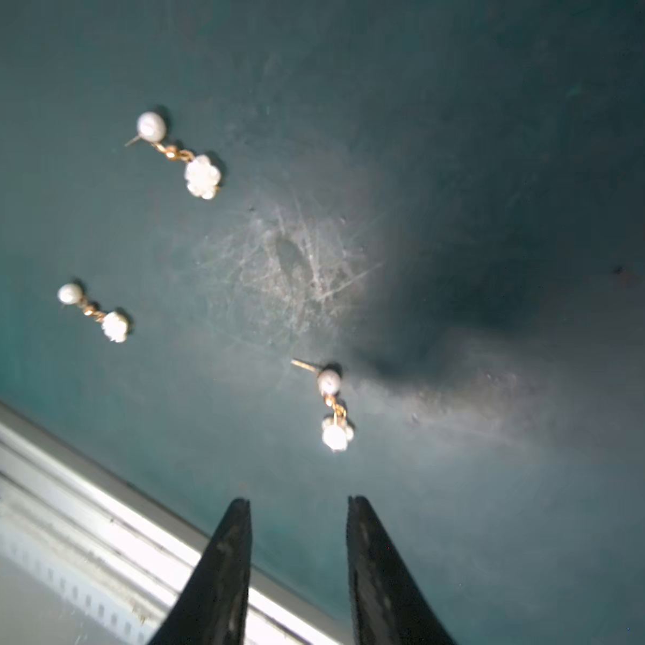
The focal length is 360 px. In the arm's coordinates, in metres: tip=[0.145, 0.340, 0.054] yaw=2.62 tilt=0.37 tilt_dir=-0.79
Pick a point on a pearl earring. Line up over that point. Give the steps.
Pearl earring: pixel (337, 428)
Spot straight below the gripper: (331, 422)
Offset right in the picture ≈ 0.002 m
Offset up in the picture ≈ -0.002 m
Picture right, in the arm's axes = (cos(yaw), sin(yaw)) = (cos(2.62), sin(2.62)) = (-0.867, 0.498)
Picture up, in the arm's axes = (-sin(yaw), cos(yaw)) = (-0.498, -0.867)
Move = offset right × picture right + offset up × picture up = 0.002 × (-0.867, 0.498) + (-0.002) × (-0.498, -0.867) = (-0.001, 0.003) m
Target = tip + move = (0.145, 0.340) + (-0.001, 0.003) = (0.144, 0.343) m
Distance to move = √((-0.001)² + 0.003²) = 0.003 m
Already lined up (within 0.02 m)? 0.003 < 0.02, so yes
